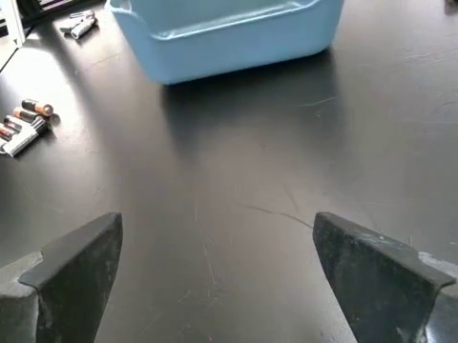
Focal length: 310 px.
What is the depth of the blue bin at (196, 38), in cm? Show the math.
Physical size ~ 17.7 cm
Edges: (129, 42), (330, 42)
Apparent size = 330 - 129 = 201 px
Distance from the camera = focal length * physical size / apparent size = 310 * 17.7 / 201 = 27.3 cm
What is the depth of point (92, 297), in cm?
8.4
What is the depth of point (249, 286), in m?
0.166
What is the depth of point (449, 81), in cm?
21.7
